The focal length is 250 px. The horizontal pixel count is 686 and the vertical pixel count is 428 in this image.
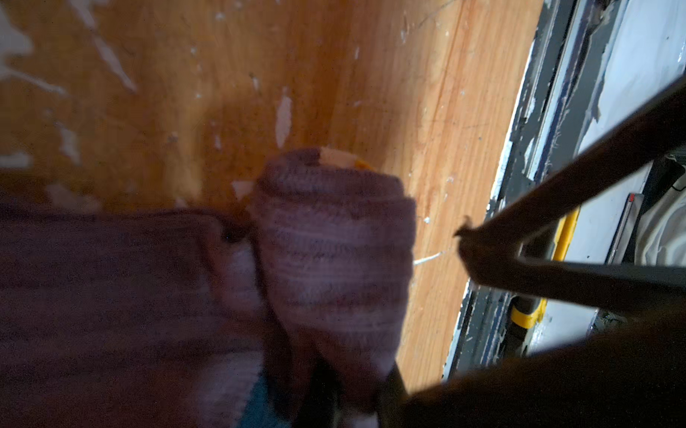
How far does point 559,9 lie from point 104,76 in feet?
0.76

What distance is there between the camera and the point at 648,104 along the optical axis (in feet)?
0.17

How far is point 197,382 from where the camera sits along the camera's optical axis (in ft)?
0.25

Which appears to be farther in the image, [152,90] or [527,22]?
[527,22]

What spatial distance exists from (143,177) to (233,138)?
0.02 m

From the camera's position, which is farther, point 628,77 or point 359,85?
point 628,77

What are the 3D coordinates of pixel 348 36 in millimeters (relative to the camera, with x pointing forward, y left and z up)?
(82, -2, 56)

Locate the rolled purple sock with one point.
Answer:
[333,251]

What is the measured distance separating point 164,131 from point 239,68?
25mm

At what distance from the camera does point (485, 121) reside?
0.13m

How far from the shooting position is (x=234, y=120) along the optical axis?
0.236ft

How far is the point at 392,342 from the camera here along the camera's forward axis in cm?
7.2

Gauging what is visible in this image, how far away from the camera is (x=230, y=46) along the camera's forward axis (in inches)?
2.62

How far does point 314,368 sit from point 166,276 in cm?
4.9

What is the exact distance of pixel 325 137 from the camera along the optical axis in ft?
0.29

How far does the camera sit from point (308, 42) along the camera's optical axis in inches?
2.99

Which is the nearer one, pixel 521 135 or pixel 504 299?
pixel 521 135

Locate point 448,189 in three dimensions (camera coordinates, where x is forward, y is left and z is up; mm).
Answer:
(131, -56, 12)
